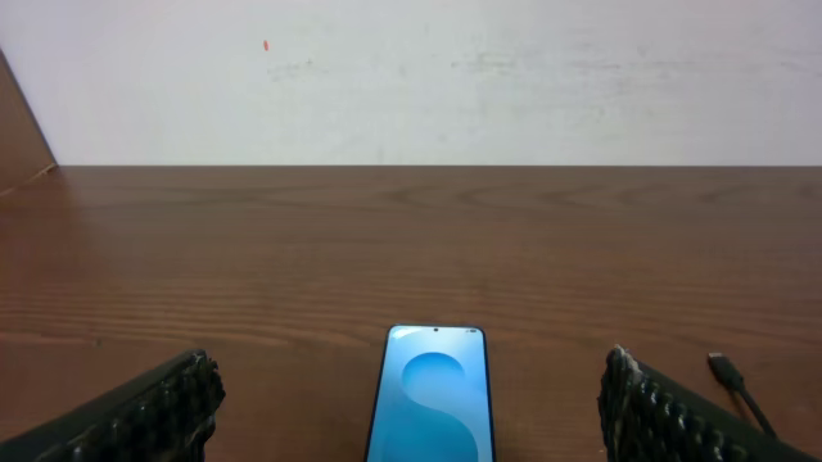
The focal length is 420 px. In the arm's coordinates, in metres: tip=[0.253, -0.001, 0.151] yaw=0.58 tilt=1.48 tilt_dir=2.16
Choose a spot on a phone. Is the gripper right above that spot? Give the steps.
Phone: at (432, 417)
Spot straight below the gripper: below the image
Gap right in the image ≈ 0.009 m
Gap up in the image ≈ 0.097 m
Image right, in the arm's axes = (cos(yaw), sin(yaw)) = (cos(0.58), sin(0.58)) = (0.836, 0.548)
Image up, in the arm's axes = (-sin(yaw), cos(yaw)) = (-0.548, 0.836)
Move = gap right × image right + gap up × image up = 0.009 × (0.836, 0.548) + 0.097 × (-0.548, 0.836) = (-0.046, 0.086) m
Goal = tip + move = (0.253, -0.001) + (-0.046, 0.086) = (0.207, 0.085) m
Distance to move = √((-0.046)² + 0.086²) = 0.098 m
Lined up (within 0.02 m)? 0.098 ≥ 0.02, so no
